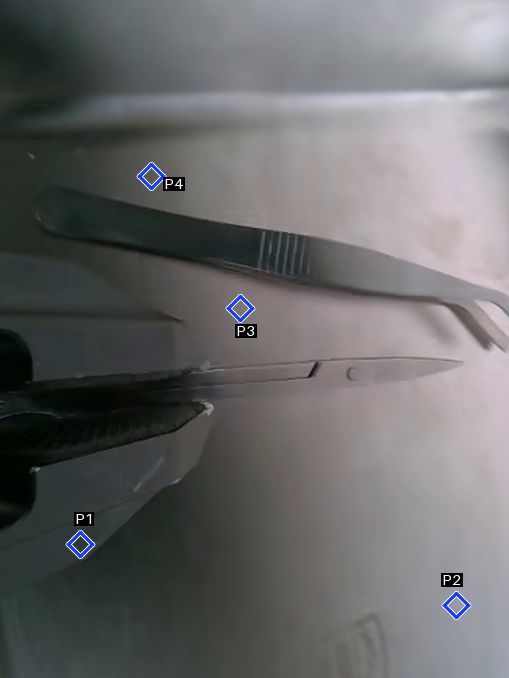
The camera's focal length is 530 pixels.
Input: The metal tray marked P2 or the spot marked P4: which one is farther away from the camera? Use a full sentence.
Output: In this photo, of the metal tray marked P2 and the spot marked P4, the more distant one is the metal tray marked P2.
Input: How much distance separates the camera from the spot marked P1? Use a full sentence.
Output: The distance between the lens and the spot marked P1 is 6.5 cm.
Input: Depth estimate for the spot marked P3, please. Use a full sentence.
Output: Along the camera's viewing axis, the spot marked P3 is 11.1 cm out.
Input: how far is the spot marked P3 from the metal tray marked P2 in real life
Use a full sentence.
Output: The estimated distance from the spot marked P3 to the metal tray marked P2 is 10.7 cm.
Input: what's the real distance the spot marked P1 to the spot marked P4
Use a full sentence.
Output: A straight line from the spot marked P1 to the spot marked P4 would be 7.0 cm long.
